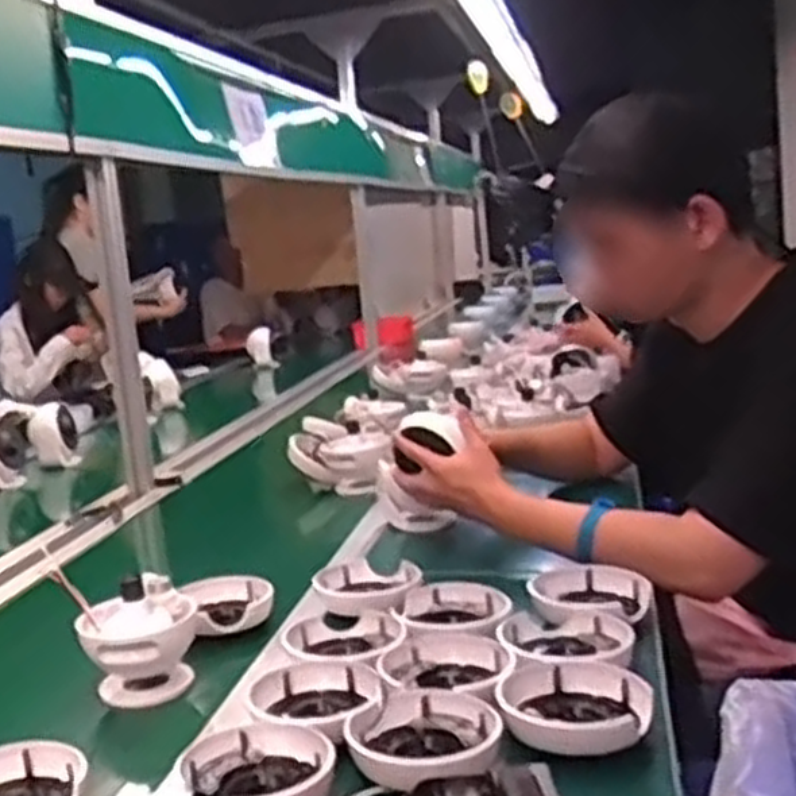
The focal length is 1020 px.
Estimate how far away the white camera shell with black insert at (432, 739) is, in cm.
79.5
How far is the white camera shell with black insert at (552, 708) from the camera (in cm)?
82.2
